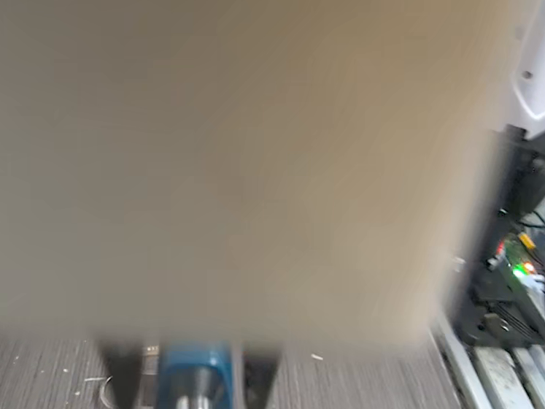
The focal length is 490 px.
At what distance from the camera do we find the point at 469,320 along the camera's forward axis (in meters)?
0.435

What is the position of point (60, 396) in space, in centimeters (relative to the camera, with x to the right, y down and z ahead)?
(-15.6, 13.1, 34.3)

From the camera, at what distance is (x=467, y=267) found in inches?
17.96

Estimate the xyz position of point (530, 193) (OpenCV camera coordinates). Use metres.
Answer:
(0.197, -0.010, 0.429)

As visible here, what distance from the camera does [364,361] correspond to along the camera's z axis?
40.5 cm

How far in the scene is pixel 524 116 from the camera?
1.282 feet

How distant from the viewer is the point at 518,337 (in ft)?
1.408

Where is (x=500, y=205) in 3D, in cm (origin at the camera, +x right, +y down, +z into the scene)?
(17.9, -0.1, 43.7)

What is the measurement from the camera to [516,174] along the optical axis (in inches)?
16.48

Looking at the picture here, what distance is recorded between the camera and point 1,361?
35.5 cm

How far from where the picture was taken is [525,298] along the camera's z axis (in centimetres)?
45.8

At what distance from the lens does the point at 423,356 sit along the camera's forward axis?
0.419 meters
